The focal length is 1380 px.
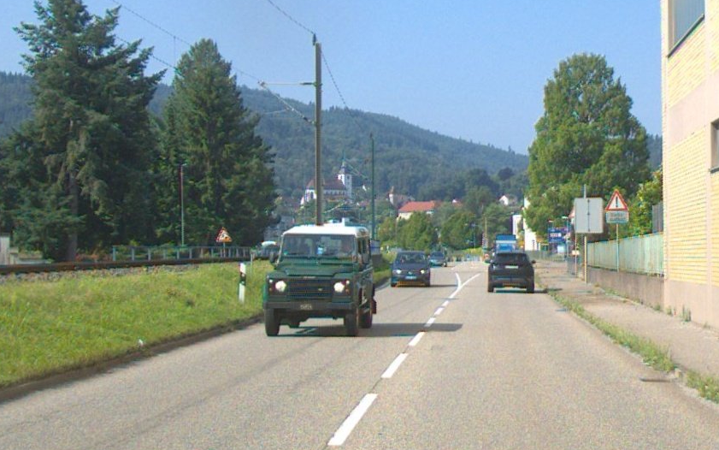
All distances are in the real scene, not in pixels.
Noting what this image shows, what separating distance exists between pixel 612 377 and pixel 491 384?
1830 millimetres

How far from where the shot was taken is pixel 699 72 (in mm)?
27088

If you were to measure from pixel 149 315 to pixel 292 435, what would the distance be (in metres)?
12.7

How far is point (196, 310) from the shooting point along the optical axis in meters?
27.2

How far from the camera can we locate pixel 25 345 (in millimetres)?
17613

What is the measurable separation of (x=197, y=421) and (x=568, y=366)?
7329mm

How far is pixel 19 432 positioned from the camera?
12.3m

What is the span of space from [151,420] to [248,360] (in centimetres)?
679

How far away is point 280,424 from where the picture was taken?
12.4m

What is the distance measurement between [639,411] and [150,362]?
840 centimetres

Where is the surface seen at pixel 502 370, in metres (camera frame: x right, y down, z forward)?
(1.86, 1.82, 17.91)

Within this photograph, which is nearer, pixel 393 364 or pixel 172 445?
pixel 172 445

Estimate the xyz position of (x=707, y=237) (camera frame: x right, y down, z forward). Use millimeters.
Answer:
(6759, 228, 26369)

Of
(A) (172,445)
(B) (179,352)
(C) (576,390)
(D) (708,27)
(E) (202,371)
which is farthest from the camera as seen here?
(D) (708,27)

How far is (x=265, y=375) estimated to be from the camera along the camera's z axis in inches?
692

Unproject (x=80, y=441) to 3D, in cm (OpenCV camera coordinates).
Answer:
(-226, 169, 1155)

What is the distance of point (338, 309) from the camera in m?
26.5

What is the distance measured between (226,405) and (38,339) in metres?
5.08

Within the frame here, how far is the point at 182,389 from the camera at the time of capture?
15.8 meters

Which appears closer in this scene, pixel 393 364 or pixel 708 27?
pixel 393 364

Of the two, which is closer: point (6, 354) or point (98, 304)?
point (6, 354)

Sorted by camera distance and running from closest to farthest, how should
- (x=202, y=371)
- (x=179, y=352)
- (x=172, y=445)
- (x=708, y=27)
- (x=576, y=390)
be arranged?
(x=172, y=445) < (x=576, y=390) < (x=202, y=371) < (x=179, y=352) < (x=708, y=27)

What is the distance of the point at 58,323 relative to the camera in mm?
19736
